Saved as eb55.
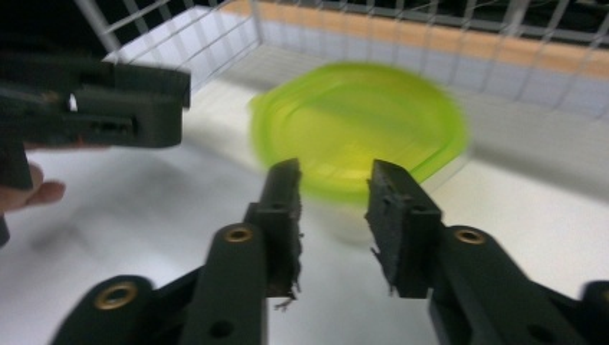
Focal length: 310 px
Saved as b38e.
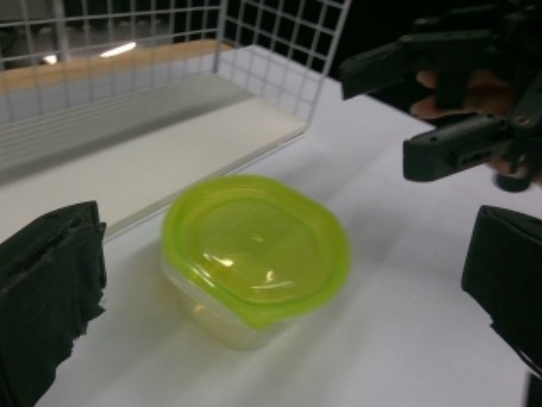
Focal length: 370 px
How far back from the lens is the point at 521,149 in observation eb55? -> About 21 cm from the camera.
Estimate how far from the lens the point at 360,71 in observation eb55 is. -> Maybe 19 cm.
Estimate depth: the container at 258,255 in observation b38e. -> The depth is 20 cm.
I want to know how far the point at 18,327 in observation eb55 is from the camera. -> It's roughly 19 cm from the lens.
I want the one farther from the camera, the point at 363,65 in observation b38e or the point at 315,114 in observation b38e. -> I think the point at 315,114 in observation b38e.
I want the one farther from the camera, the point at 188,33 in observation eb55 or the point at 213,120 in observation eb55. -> The point at 188,33 in observation eb55, I'd say.
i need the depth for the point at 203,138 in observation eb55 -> 26 cm or so.
